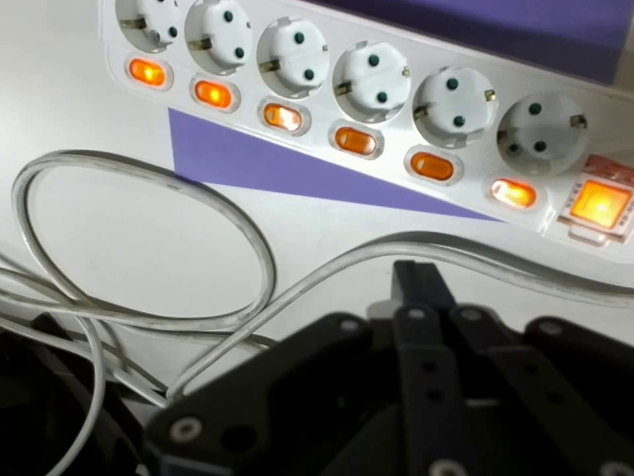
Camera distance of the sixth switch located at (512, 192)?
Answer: approximately 24.0 centimeters
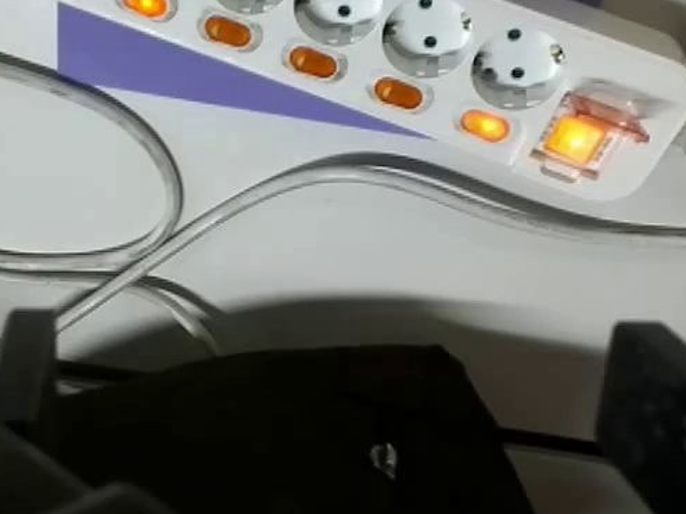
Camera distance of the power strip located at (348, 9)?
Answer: approximately 47.8 centimeters
